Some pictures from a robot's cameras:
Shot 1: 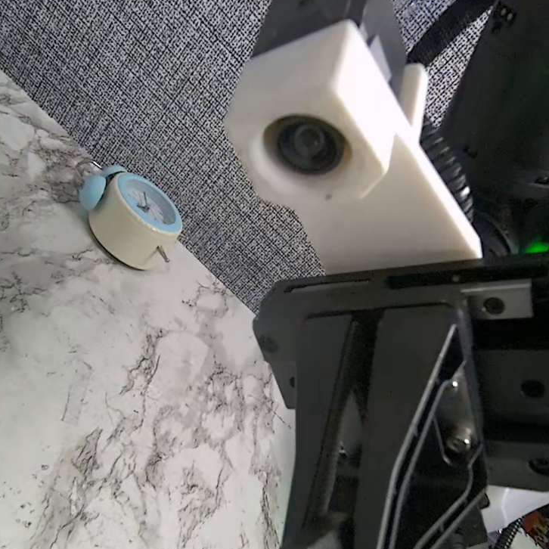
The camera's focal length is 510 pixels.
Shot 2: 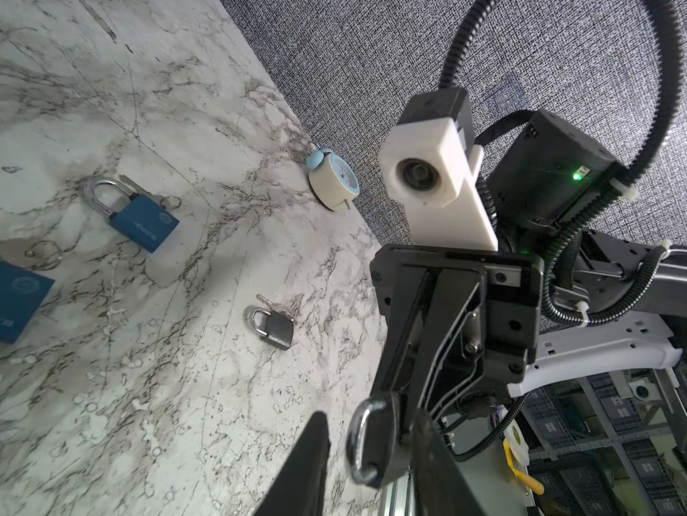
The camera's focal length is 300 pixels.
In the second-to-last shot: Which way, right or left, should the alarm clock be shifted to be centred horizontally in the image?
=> right
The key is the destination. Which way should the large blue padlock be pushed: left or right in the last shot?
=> left
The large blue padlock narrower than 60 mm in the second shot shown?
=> Yes.
